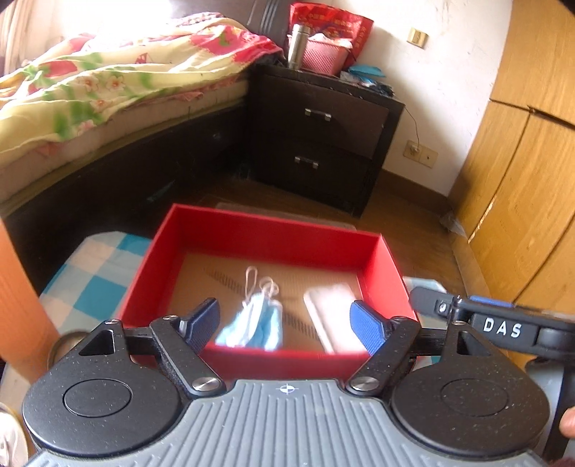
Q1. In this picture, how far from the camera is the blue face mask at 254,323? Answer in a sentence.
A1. The blue face mask at 254,323 is at a depth of 24.4 cm.

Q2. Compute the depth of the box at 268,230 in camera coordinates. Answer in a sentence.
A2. The image puts the box at 268,230 at a depth of 34.0 cm.

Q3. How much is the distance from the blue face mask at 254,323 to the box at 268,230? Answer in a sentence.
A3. Between the blue face mask at 254,323 and the box at 268,230, the distance is 13.3 cm.

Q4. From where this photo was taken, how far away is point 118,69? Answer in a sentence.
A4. Relative to the camera, point 118,69 sits at a depth of 39.7 cm.

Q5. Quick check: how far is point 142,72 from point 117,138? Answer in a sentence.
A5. Between point 142,72 and point 117,138, the distance is 16.6 cm.

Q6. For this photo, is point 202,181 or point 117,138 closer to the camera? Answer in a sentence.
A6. Looking at point 202,181 and point 117,138, what sits nearer the lens is point 117,138.

